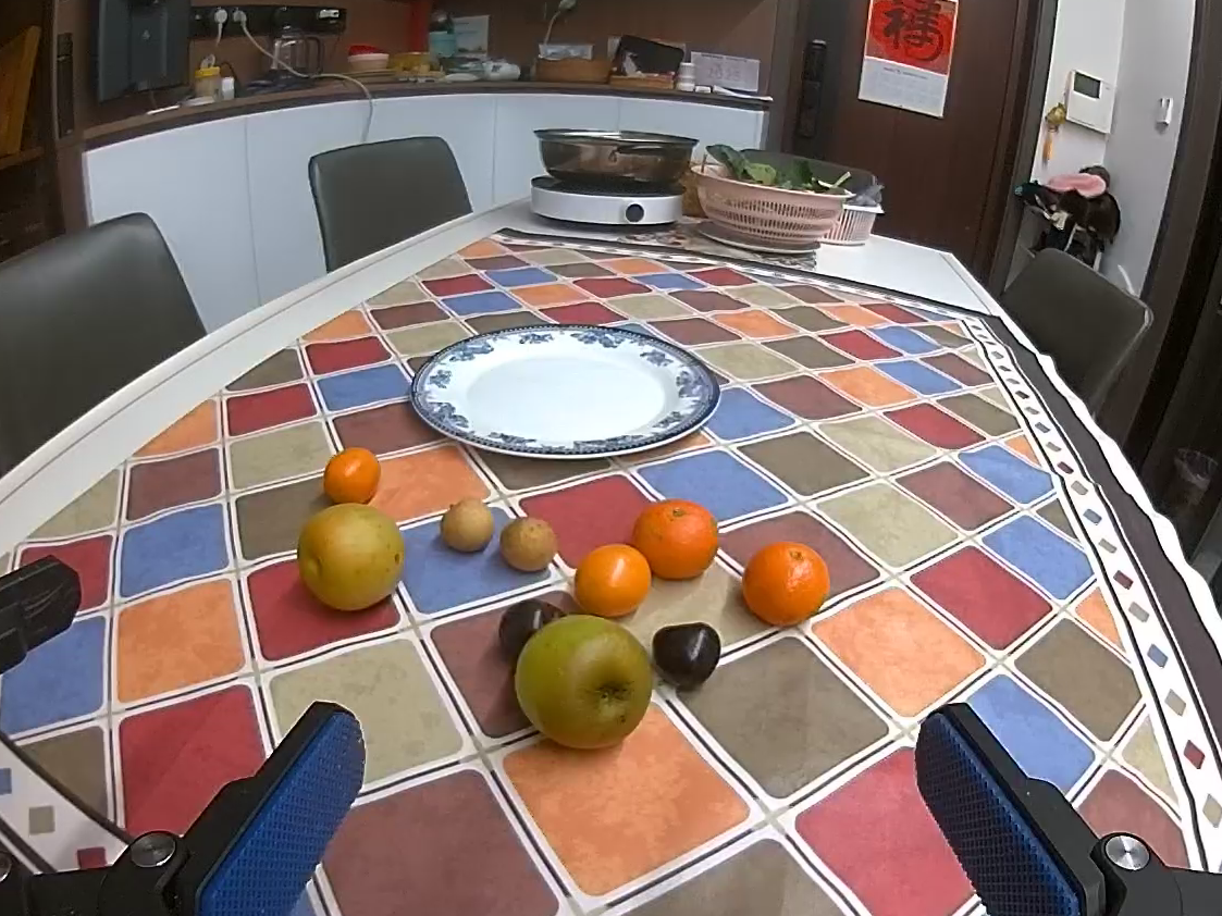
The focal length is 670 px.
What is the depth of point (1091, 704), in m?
0.269
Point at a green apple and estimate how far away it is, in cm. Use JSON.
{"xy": [584, 679], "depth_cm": 22.1}
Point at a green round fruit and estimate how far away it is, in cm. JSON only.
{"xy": [348, 546], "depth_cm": 26.5}
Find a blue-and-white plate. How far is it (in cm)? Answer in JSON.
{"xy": [554, 390], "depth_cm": 48.1}
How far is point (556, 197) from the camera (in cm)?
93.4
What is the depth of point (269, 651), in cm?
26.1
